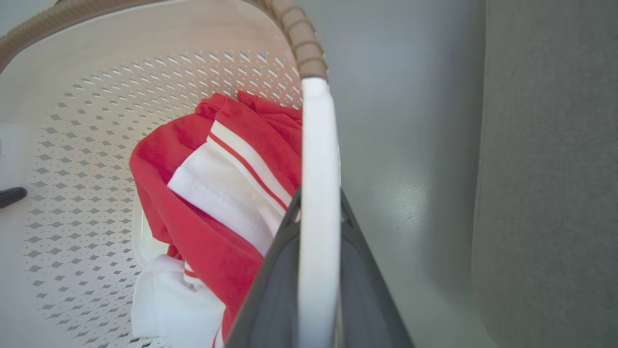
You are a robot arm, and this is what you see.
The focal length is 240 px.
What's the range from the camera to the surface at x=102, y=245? 21.7 centimeters
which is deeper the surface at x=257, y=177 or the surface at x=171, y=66 the surface at x=171, y=66
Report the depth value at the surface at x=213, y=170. 15.6 centimeters
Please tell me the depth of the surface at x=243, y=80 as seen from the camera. 17.5 centimeters
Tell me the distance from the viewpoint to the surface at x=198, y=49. 15.7 centimeters
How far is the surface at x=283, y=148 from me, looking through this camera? 15.6 centimeters
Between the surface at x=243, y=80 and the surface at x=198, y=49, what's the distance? 3.5 centimeters
